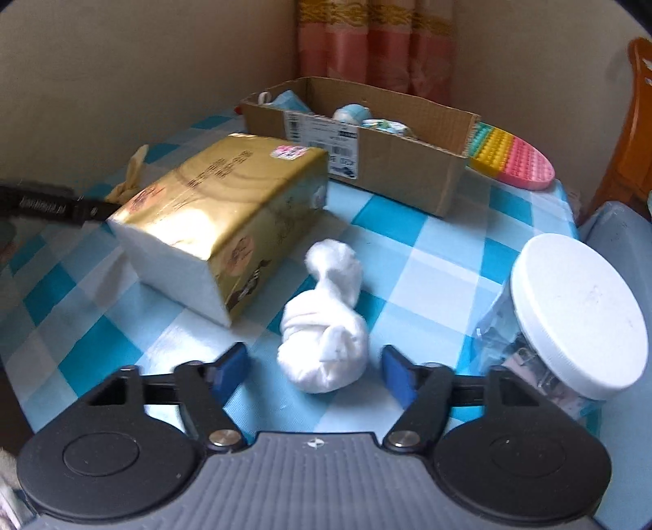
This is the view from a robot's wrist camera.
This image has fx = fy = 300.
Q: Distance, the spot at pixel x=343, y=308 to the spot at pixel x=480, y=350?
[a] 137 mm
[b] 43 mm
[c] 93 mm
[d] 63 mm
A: c
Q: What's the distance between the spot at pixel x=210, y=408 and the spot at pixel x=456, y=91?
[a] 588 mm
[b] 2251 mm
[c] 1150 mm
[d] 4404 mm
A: c
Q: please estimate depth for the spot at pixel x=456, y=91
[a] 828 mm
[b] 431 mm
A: a
